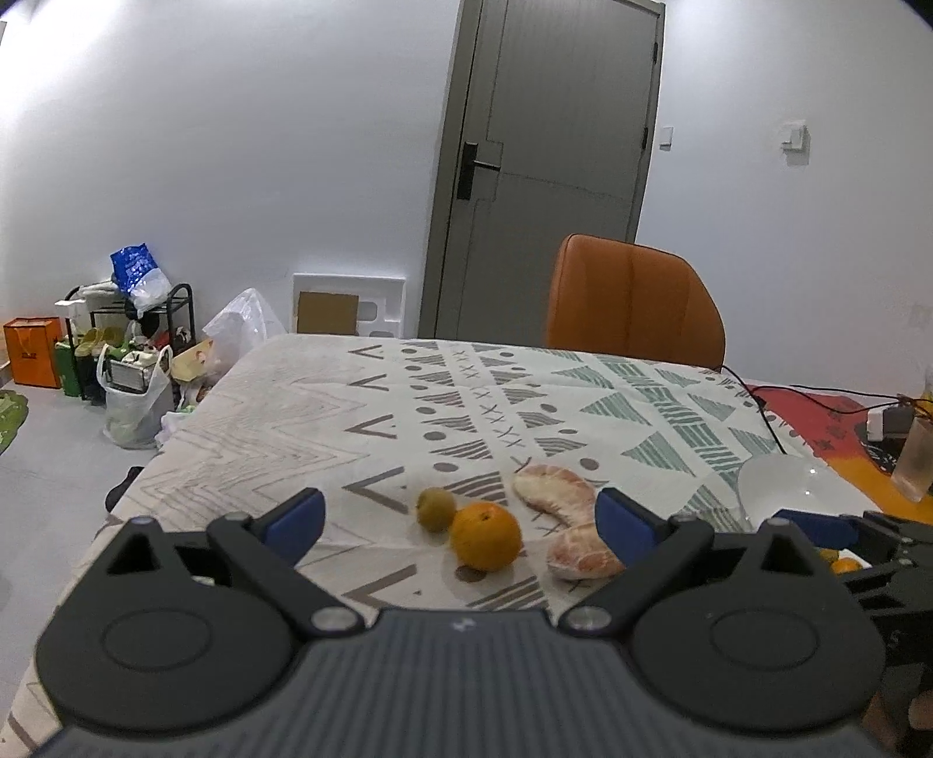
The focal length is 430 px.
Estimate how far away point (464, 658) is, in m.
0.051
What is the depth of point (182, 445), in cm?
28.7
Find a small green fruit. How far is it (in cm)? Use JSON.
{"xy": [436, 509], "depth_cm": 25.8}
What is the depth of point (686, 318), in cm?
86.9
